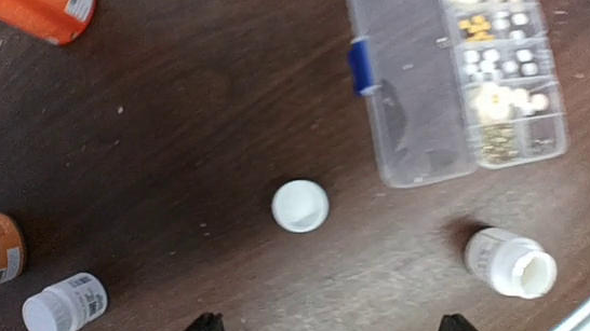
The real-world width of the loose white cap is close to 3 centimetres.
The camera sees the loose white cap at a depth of 20 centimetres.
